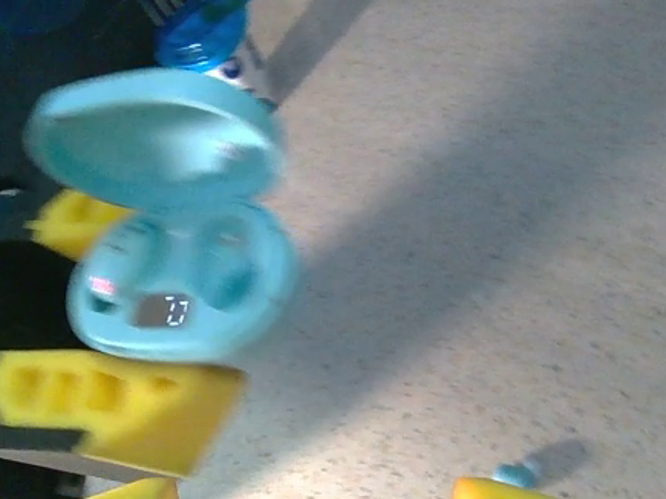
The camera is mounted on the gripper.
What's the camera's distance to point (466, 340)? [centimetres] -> 39.9 centimetres
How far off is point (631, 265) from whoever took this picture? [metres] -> 0.381 metres
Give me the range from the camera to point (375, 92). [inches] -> 22.5 inches
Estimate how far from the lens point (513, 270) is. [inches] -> 16.3 inches
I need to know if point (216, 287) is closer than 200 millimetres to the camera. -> yep
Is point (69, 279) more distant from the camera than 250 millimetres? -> nope
